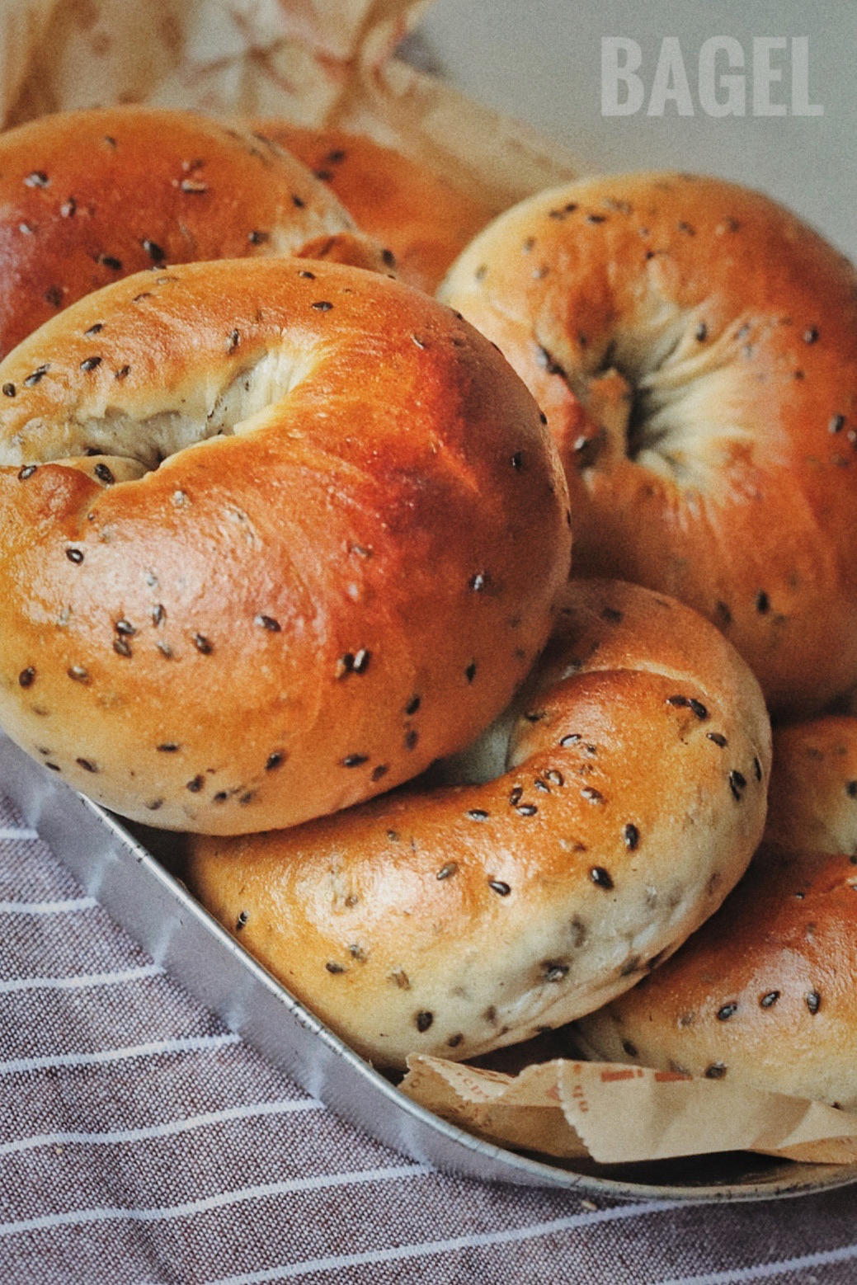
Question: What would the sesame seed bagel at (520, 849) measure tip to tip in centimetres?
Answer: 9.0

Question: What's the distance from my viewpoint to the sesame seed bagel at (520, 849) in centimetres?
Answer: 31.9

